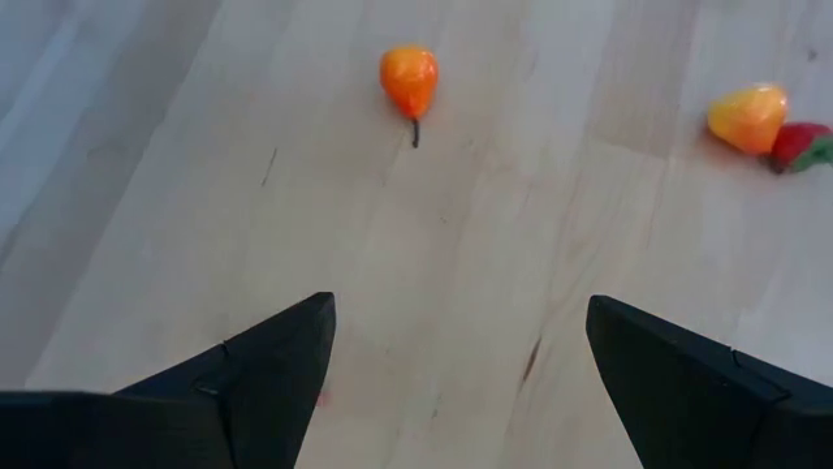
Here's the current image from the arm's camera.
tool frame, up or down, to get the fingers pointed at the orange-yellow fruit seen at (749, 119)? In the gripper frame, the vertical direction toward the orange-yellow fruit seen at (749, 119) is up.
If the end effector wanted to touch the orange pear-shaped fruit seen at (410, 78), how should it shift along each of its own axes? Should be 1.6 cm left, 5.9 cm up and 13.5 cm forward.
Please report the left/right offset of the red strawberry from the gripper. For the red strawberry: 17.9 cm right.
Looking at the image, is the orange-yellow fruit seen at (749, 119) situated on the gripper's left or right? Right for the orange-yellow fruit seen at (749, 119).
